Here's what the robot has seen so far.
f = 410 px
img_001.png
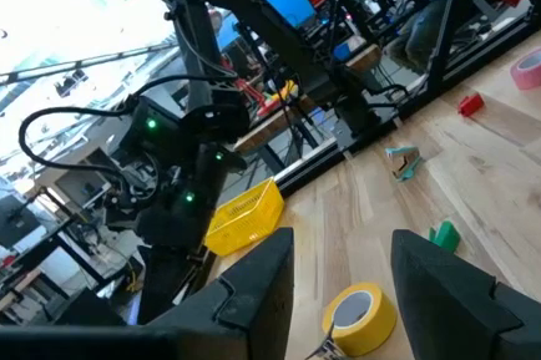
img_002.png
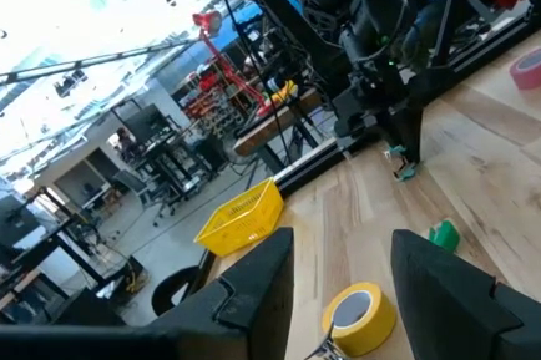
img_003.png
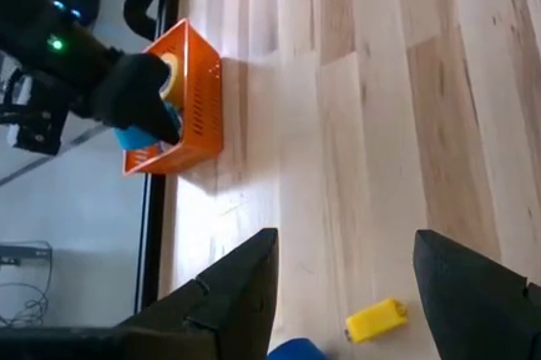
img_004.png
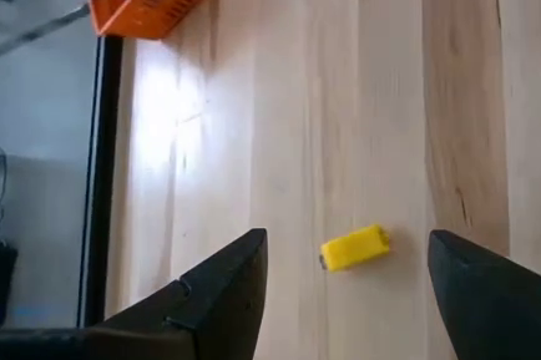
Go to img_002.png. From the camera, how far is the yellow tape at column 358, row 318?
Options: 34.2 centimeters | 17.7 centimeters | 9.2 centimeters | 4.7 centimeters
34.2 centimeters
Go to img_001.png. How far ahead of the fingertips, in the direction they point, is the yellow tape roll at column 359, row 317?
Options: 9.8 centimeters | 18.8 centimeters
18.8 centimeters
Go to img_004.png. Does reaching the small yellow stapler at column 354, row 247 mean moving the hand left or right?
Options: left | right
right
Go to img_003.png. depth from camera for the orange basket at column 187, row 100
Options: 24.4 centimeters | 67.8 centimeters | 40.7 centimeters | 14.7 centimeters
40.7 centimeters
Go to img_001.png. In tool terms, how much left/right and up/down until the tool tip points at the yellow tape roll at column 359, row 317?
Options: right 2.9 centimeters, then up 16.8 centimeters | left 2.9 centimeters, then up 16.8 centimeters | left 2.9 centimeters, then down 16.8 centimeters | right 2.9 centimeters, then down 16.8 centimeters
right 2.9 centimeters, then down 16.8 centimeters
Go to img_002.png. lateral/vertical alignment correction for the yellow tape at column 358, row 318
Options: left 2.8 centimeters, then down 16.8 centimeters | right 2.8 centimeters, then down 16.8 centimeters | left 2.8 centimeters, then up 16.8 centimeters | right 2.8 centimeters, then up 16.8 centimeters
right 2.8 centimeters, then down 16.8 centimeters
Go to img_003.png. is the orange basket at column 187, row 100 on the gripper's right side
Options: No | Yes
No
